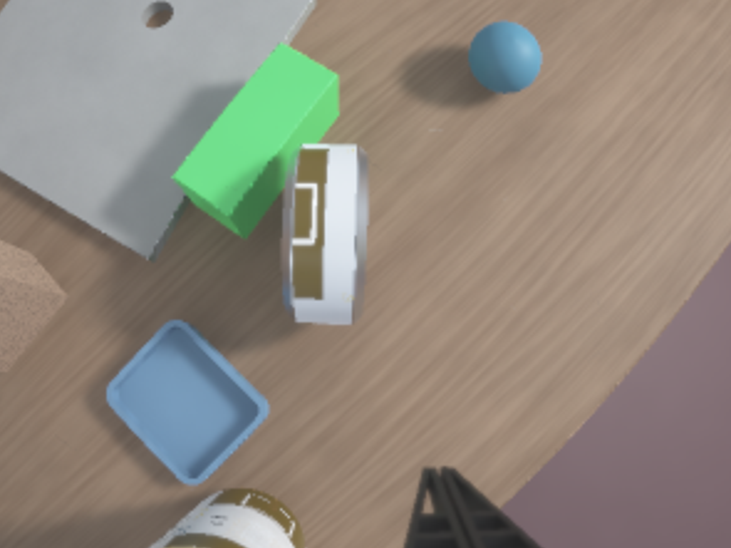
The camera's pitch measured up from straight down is 10°.
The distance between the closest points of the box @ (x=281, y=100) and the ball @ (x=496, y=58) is 8 centimeters.
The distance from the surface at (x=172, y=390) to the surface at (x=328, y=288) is 12 centimeters.
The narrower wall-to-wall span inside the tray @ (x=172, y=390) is 6 centimeters.
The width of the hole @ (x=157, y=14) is 2 centimeters.
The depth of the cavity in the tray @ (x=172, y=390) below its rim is 1 centimeter.
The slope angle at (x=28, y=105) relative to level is 0°.
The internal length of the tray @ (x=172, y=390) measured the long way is 7 centimeters.
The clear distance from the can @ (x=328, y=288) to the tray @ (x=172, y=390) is 4 centimeters.
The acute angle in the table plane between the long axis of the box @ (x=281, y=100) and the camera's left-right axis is 56°.
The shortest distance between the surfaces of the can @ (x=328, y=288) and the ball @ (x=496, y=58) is 9 centimeters.
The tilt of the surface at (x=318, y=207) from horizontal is 2°.
